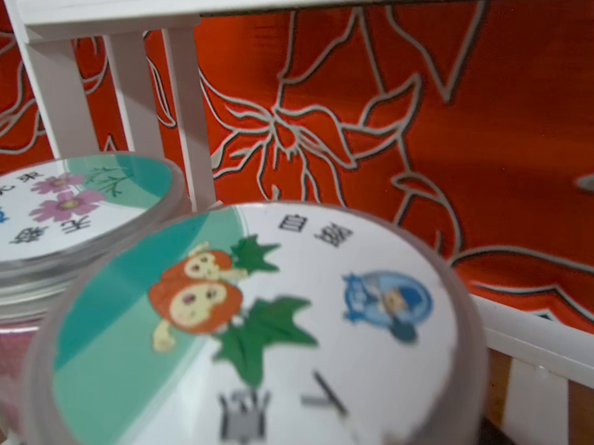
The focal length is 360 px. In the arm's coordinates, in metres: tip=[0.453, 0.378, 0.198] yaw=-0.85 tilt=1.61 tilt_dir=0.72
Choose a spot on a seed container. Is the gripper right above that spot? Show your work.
Seed container: pixel (249, 335)
Going straight down, the gripper lands at: (266, 408)
Gap right in the image ≈ 0.000 m
Gap up in the image ≈ -0.016 m, after correcting for the viewing angle (in raw pixels, the point is above the landing spot)
Image right, in the arm's axes = (cos(yaw), sin(yaw)) = (cos(-0.85), sin(-0.85)) = (0.660, -0.751)
Image up, in the arm's axes = (-sin(yaw), cos(yaw)) = (0.751, 0.660)
Move = gap right × image right + gap up × image up = 0.000 × (0.660, -0.751) + (-0.016) × (0.751, 0.660) = (-0.012, -0.011) m
Target = tip + move = (0.453, 0.378) + (-0.012, -0.011) = (0.441, 0.367) m
Distance to move = √((-0.012)² + (-0.011)²) = 0.016 m
Lined up (within 0.02 m)? 0.016 < 0.02, so yes
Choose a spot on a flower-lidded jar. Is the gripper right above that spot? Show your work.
Flower-lidded jar: pixel (45, 214)
Going straight down, the gripper lands at: (266, 408)
Gap right in the image ≈ -0.065 m
Gap up in the image ≈ 0.033 m
Image right, in the arm's axes = (cos(yaw), sin(yaw)) = (cos(-0.85), sin(-0.85)) = (0.660, -0.751)
Image up, in the arm's axes = (-sin(yaw), cos(yaw)) = (0.751, 0.660)
Move = gap right × image right + gap up × image up = -0.065 × (0.660, -0.751) + 0.033 × (0.751, 0.660) = (-0.018, 0.071) m
Target = tip + move = (0.453, 0.378) + (-0.018, 0.071) = (0.435, 0.449) m
Distance to move = √((-0.018)² + 0.071²) = 0.073 m
Lined up (within 0.02 m)? 0.073 ≥ 0.02, so no
